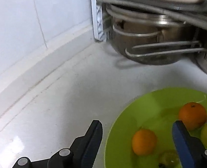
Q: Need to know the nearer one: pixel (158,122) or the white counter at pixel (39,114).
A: pixel (158,122)
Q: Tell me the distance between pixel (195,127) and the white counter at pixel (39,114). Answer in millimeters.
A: 250
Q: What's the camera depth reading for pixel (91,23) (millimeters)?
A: 359
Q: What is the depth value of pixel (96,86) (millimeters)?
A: 282
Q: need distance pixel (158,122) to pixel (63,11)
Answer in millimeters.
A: 280
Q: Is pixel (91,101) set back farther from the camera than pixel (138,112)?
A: Yes.
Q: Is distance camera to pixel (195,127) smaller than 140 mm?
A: No.
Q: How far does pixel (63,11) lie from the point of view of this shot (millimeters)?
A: 291
